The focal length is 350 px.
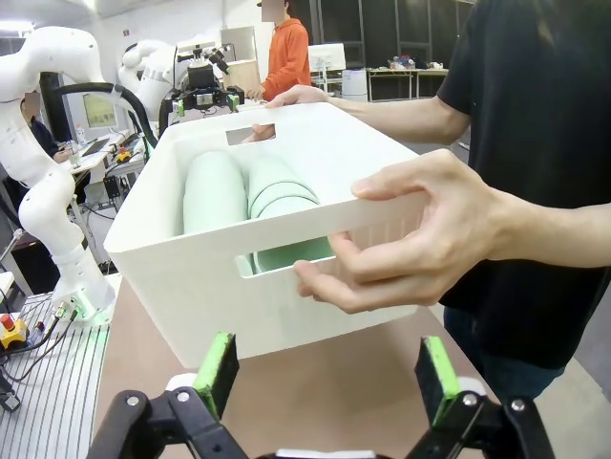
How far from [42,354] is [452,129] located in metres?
1.134

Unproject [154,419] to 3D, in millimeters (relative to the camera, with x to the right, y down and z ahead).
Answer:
(-46, 55, 88)

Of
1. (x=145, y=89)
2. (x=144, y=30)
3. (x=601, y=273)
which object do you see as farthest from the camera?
(x=144, y=30)

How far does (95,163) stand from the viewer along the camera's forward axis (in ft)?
6.685

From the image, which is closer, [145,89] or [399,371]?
[399,371]

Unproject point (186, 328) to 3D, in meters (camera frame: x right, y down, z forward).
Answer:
(-0.101, 0.075, 0.275)

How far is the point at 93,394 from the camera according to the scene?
2.042 ft

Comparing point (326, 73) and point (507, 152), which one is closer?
point (507, 152)

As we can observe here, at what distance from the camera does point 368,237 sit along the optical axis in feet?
0.899

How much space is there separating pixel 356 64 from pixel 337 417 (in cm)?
593.4

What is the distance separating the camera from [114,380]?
500 millimetres

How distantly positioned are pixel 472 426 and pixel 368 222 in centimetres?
19.0

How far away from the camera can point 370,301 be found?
0.730 feet

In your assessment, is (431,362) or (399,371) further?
(399,371)

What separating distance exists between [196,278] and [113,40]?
599.2 centimetres

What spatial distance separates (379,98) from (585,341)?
5418 mm

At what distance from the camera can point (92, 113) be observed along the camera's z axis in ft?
8.562

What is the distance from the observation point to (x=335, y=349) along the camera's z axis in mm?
539

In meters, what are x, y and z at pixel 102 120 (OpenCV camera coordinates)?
(-1.862, -1.090, 2.650)

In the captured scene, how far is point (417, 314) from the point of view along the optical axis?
0.587 m

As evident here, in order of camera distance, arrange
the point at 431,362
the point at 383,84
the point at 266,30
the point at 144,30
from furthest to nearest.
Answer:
1. the point at 383,84
2. the point at 266,30
3. the point at 144,30
4. the point at 431,362

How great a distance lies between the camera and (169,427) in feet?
0.295

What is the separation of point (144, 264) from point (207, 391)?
0.154m
